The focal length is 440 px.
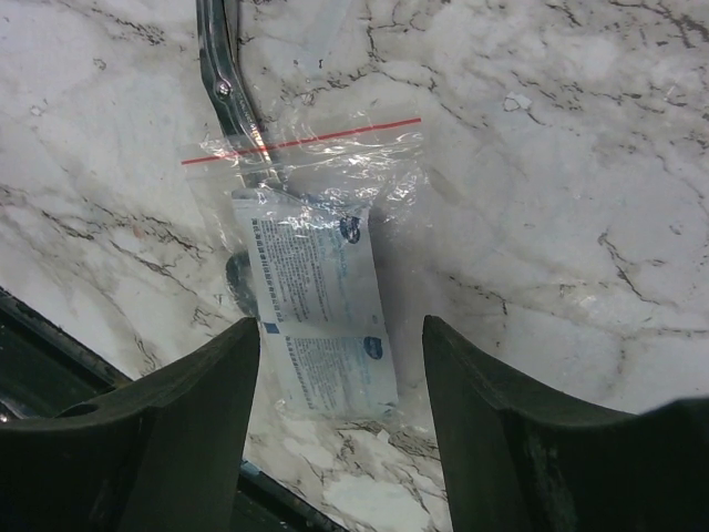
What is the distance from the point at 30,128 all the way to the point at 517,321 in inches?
8.66

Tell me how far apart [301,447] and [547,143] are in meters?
0.176

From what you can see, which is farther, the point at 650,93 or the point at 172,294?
the point at 172,294

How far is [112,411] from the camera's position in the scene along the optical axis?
0.237 feet

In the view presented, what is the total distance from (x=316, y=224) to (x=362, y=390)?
0.239 ft

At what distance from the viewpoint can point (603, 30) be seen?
0.378 ft

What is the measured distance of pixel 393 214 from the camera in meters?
0.154

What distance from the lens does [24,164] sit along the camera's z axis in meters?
0.199

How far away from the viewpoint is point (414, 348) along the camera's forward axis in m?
0.173

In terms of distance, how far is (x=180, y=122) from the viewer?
0.166m

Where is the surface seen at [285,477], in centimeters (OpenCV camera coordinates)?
(-3.8, 11.1, 23.0)

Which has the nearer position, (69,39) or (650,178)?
(650,178)

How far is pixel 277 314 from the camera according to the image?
0.558 ft

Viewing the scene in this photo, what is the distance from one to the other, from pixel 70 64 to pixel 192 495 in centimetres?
17.2

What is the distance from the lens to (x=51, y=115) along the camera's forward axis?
18.3 centimetres

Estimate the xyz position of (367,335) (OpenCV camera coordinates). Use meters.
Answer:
(0.004, 0.025, 0.164)

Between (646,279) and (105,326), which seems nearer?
(646,279)
